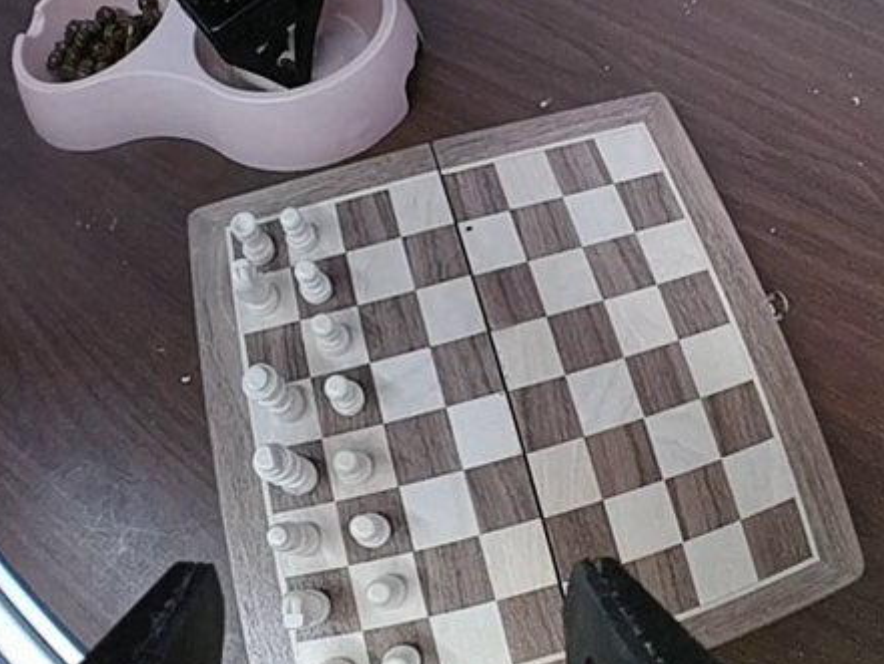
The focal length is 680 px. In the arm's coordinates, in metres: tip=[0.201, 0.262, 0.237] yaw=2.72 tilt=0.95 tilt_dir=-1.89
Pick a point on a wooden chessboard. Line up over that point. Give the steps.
Wooden chessboard: pixel (570, 362)
Where the gripper would land: (459, 594)
Gap right in the image ≈ 0.057 m
Gap up in the image ≈ 0.103 m
Image right, in the arm's axes = (cos(yaw), sin(yaw)) = (cos(2.72), sin(2.72)) = (-0.912, 0.409)
Image up, in the arm's axes = (-sin(yaw), cos(yaw)) = (-0.409, -0.912)
Move = gap right × image right + gap up × image up = 0.057 × (-0.912, 0.409) + 0.103 × (-0.409, -0.912) = (-0.094, -0.071) m
Goal = tip + move = (0.201, 0.262) + (-0.094, -0.071) = (0.107, 0.191) m
Distance to move = √((-0.094)² + (-0.071)²) = 0.118 m
Lined up already (within 0.02 m)? 0.118 ≥ 0.02, so no
